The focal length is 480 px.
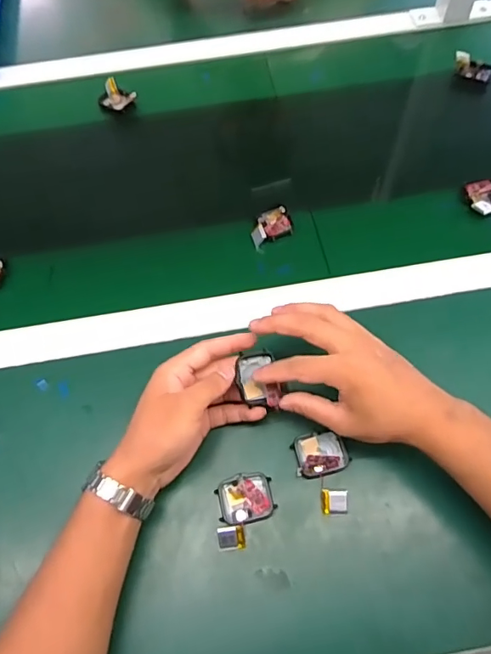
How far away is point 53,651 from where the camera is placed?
313mm

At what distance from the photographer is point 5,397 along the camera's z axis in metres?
0.445

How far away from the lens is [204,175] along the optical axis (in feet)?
2.059

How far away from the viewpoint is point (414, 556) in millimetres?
388

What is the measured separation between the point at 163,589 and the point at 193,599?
0.025 m

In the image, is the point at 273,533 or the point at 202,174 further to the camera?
the point at 202,174

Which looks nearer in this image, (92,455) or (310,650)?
(310,650)

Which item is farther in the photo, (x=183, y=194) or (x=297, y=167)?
(x=297, y=167)

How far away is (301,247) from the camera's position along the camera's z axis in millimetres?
523

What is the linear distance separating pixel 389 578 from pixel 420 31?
70.8 centimetres

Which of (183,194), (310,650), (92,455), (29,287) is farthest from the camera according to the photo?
(183,194)

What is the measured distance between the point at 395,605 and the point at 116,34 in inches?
34.41

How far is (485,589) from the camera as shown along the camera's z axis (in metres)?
0.372

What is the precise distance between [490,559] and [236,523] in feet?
0.663

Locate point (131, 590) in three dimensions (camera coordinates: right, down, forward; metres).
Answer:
(-0.090, 0.209, 0.379)

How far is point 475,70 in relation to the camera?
62.5 centimetres

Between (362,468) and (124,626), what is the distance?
0.226m

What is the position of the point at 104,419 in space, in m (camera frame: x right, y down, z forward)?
(-0.135, 0.088, 0.458)

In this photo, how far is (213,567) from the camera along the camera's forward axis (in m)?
0.389

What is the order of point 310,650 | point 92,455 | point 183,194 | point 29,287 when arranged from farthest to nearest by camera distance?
point 183,194 > point 29,287 > point 92,455 > point 310,650

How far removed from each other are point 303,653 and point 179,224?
0.471 m

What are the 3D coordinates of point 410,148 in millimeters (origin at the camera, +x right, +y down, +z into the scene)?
(324, -351, 939)

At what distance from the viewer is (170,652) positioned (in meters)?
0.364
